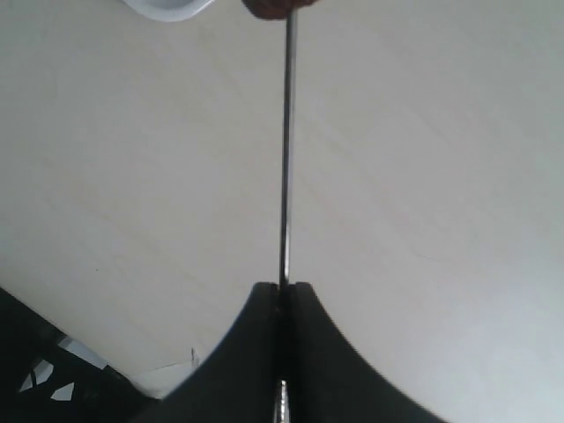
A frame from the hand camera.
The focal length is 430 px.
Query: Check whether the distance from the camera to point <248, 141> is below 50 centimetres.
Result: yes
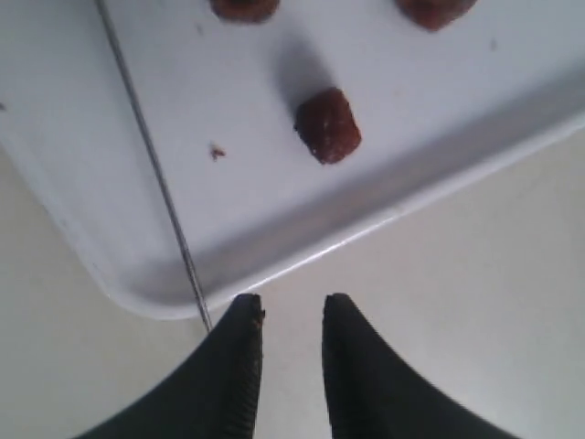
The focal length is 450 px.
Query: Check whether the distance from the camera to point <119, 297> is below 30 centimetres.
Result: yes
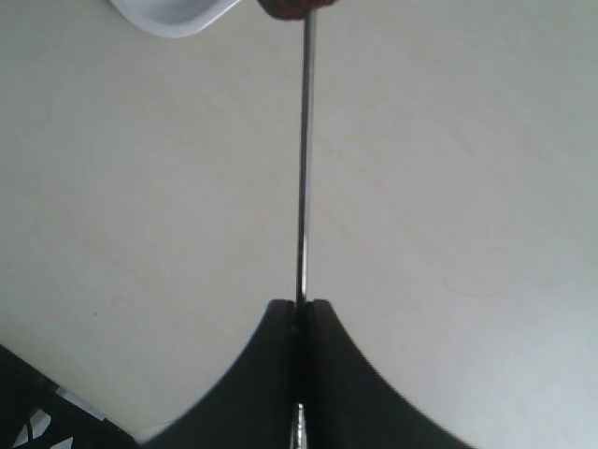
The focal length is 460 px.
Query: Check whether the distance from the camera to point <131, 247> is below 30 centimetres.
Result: yes
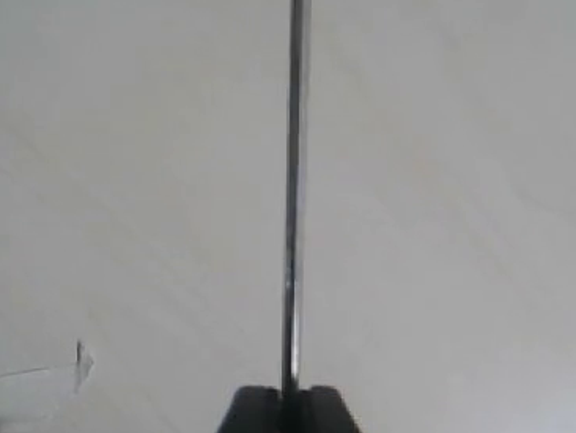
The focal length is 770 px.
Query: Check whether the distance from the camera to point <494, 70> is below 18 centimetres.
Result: no
